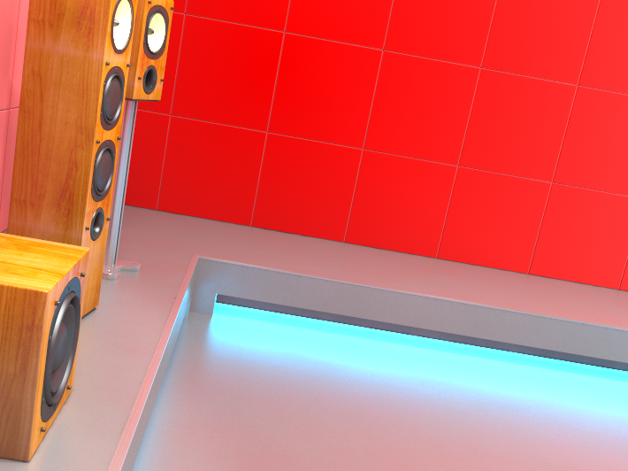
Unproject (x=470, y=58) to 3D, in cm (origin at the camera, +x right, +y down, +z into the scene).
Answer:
(78, -88, 400)

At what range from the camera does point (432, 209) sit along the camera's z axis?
415cm

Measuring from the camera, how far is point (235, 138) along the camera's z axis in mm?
4016

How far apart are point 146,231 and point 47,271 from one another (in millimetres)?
2036

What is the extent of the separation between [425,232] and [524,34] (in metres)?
1.09

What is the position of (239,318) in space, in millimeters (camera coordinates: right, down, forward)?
(-328, 362, 3412)

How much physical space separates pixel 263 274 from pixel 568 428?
52.8 inches

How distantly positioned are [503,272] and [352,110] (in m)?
1.17

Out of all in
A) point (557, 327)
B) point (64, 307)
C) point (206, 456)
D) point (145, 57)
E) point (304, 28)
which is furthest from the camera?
point (304, 28)

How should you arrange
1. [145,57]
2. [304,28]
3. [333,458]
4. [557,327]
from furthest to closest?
1. [304,28]
2. [557,327]
3. [145,57]
4. [333,458]

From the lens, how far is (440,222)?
4171 millimetres

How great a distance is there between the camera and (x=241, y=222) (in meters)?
4.11

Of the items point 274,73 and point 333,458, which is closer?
point 333,458

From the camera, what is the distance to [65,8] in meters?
2.09

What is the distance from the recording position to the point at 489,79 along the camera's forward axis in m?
4.03

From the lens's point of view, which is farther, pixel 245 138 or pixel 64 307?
pixel 245 138

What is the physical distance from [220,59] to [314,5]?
0.53 metres

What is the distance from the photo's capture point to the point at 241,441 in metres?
2.31

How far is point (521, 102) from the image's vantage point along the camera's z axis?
406 cm

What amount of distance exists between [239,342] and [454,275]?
1269 mm

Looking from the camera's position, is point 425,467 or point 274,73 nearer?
point 425,467

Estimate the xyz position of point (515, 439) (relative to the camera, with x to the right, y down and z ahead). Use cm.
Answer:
(69, 70, 272)

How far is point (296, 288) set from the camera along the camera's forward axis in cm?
337
